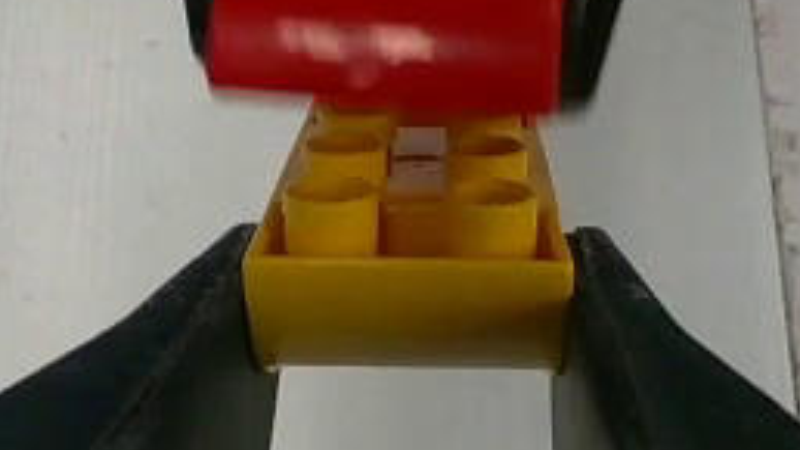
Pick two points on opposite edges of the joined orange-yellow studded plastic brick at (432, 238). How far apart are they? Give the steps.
Actual size ≈ 3.1 cm
Opposite edges: (252, 238), (562, 238)
Size in pixels = 562 - 252 = 310 px
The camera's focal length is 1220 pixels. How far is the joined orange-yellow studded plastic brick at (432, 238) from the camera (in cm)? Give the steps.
Distance from the camera = focal length * actual size / size in pixels = 1220 * 3.1 / 310 = 12.2 cm
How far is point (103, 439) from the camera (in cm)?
8.4
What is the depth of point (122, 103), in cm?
38.2
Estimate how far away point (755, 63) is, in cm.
45.8
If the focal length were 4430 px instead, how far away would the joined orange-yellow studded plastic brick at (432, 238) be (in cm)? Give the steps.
Distance from the camera = focal length * actual size / size in pixels = 4430 * 3.1 / 310 = 44.3 cm
